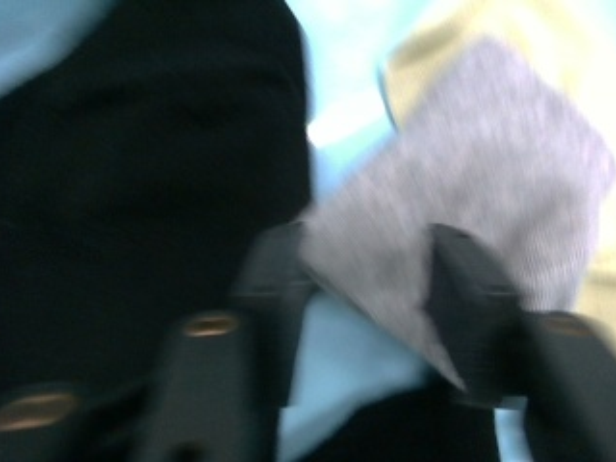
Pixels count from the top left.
* **shallower of the grey sock seen at (484, 193) and the surface at (559, 24):** The grey sock seen at (484, 193).
* **depth order the surface at (378, 251) vs the surface at (593, 364) - farther:** The surface at (378, 251).
* **the surface at (151, 72) distance from lens:** 10.9 centimeters.
* **the surface at (484, 399) z distance from camera:** 7.7 centimeters.
* **farther of the surface at (20, 366) and the surface at (568, 353):** The surface at (20, 366).
